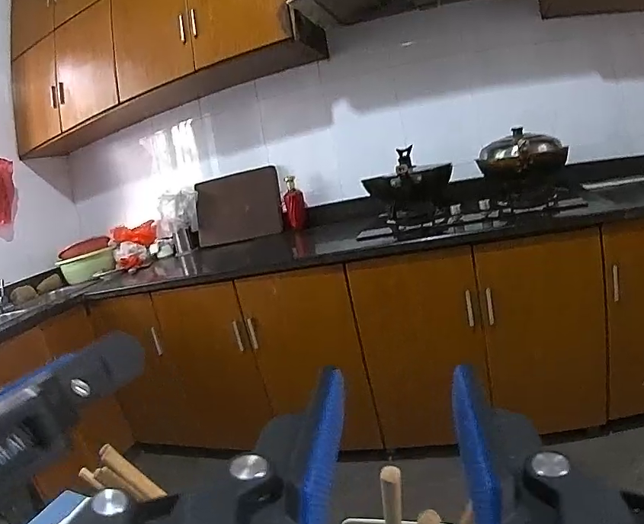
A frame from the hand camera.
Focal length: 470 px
| farther from viewpoint the point at (262, 3) vs the point at (143, 132) | the point at (143, 132) |
| depth to the point at (296, 266) | 146 cm |
| the point at (629, 284)/the point at (235, 424) closer to camera | the point at (629, 284) |
| the point at (333, 176)–the point at (235, 424) distance | 108 cm |
| depth of the point at (333, 176) | 196 cm |
